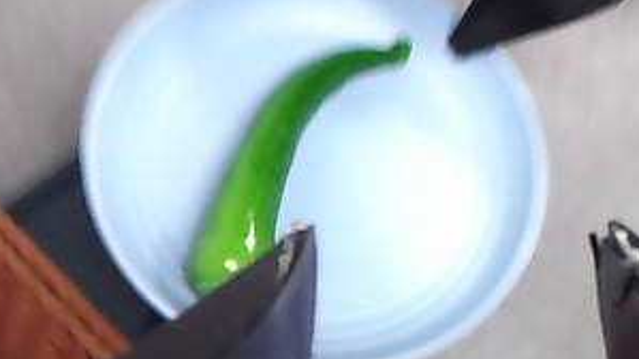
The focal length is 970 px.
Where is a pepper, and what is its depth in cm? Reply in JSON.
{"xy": [276, 159], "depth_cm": 48.4}
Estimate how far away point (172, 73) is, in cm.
52.3
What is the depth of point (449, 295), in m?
0.49
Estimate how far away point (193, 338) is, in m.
0.10
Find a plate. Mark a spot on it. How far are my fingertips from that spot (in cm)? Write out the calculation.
Where the fingertips would meet: at (460, 257), depth ~ 13.3 cm
Plate: at (424, 210), depth ~ 52.3 cm
Ahead = object depth - fingertip depth = 52.3 - 13.3 = 39.0 cm
Right of the fingertips ~ -2.0 cm
Down from the fingertips ~ 5.4 cm
Total distance = sqrt(ahead**2 + right**2 + down**2) = sqrt(39.0**2 + (-2.0)**2 + 5.4**2) = 39.4 cm
